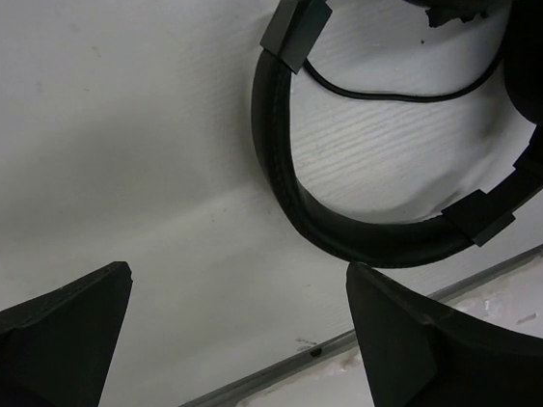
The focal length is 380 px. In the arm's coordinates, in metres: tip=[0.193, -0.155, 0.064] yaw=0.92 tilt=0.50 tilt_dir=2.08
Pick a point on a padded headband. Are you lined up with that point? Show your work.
Padded headband: pixel (475, 218)
Spot straight below the gripper: (222, 210)
Error right in the image ≈ 0.139 m
Error up in the image ≈ -0.007 m
Image right, in the arm's axes = (cos(yaw), sin(yaw)) = (cos(0.92), sin(0.92)) = (0.606, 0.796)
Image up, in the arm's axes = (-sin(yaw), cos(yaw)) = (-0.796, 0.606)
Move = error right · image right + error up · image up = 0.139 · (0.606, 0.796) + (-0.007) · (-0.796, 0.606) = (0.090, 0.106) m
Target = tip + move = (0.193, -0.155) + (0.090, 0.106) = (0.283, -0.049) m
Length of the move = √(0.090² + 0.106²) = 0.139 m
Lined up (within 0.02 m)? 0.139 ≥ 0.02, so no
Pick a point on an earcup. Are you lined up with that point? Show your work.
Earcup: pixel (535, 34)
Spot straight below the gripper: (222, 210)
Error right in the image ≈ 0.151 m
Error up in the image ≈ 0.085 m
Image right, in the arm's axes = (cos(yaw), sin(yaw)) = (cos(0.92), sin(0.92)) = (0.606, 0.796)
Image up, in the arm's axes = (-sin(yaw), cos(yaw)) = (-0.796, 0.606)
Move = error right · image right + error up · image up = 0.151 · (0.606, 0.796) + 0.085 · (-0.796, 0.606) = (0.024, 0.172) m
Target = tip + move = (0.193, -0.155) + (0.024, 0.172) = (0.217, 0.017) m
Length of the move = √(0.024² + 0.172²) = 0.174 m
Lined up (within 0.02 m)? 0.174 ≥ 0.02, so no
